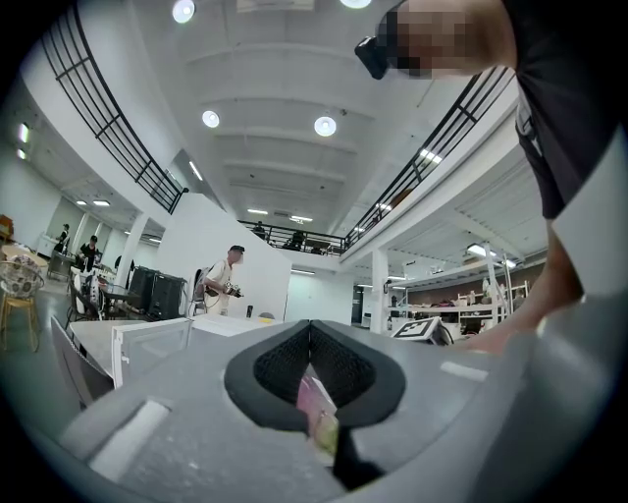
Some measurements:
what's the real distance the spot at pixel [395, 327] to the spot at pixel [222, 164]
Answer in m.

7.58m

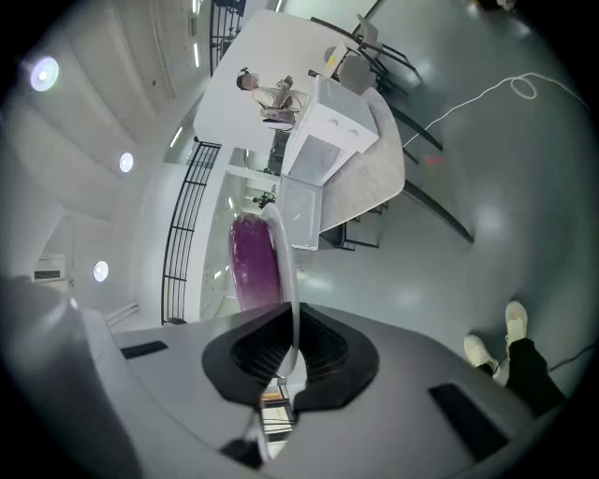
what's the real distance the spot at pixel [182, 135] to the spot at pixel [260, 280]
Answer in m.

6.59m

